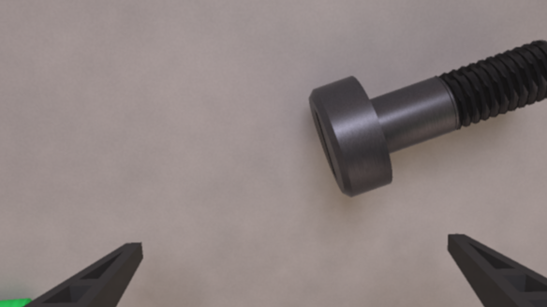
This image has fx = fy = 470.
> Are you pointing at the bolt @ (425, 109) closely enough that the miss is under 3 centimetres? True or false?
false
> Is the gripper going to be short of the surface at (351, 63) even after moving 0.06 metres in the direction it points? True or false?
false
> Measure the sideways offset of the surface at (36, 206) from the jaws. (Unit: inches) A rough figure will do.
left 4 inches
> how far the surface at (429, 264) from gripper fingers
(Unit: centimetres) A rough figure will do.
about 9 centimetres
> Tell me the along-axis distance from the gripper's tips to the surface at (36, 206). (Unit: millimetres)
about 23 millimetres
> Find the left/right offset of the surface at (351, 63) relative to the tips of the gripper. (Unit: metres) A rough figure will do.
right 0.02 metres
